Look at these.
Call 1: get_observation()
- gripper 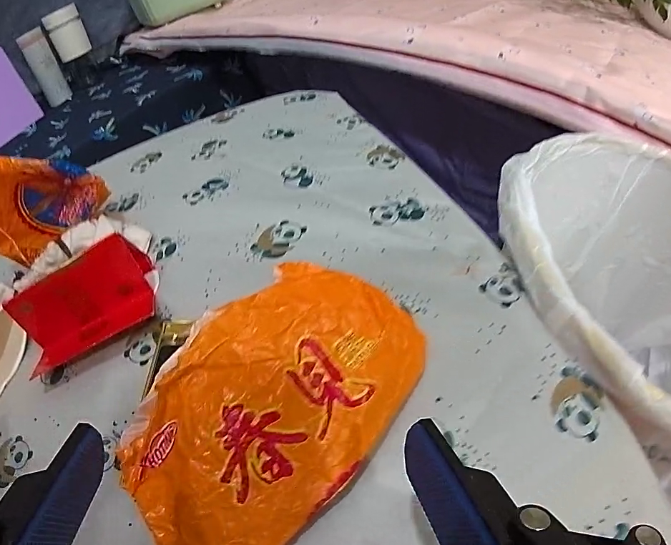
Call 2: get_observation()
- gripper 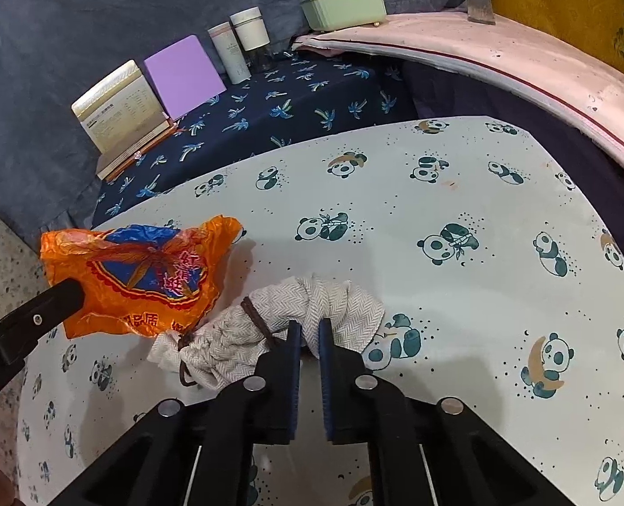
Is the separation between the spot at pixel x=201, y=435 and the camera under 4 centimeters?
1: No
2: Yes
1
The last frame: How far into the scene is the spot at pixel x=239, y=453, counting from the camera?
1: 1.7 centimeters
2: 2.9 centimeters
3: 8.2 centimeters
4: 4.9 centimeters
4
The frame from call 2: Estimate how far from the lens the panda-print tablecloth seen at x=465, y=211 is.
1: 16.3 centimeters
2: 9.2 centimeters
1
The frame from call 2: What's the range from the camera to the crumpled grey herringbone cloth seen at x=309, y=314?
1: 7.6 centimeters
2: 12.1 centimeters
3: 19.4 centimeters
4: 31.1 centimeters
2
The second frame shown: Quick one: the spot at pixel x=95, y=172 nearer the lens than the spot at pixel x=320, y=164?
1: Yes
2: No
2
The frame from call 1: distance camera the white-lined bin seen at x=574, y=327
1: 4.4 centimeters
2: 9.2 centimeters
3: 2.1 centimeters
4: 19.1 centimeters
4
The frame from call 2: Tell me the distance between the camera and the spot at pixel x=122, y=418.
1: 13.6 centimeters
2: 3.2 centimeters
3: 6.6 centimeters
1
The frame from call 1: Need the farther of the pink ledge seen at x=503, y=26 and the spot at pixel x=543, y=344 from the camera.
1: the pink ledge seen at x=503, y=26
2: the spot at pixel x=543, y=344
1
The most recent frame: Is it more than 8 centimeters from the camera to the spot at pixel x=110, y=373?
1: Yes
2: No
1
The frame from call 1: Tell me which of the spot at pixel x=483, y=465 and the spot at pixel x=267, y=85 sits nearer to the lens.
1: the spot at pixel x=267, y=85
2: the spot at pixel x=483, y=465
2
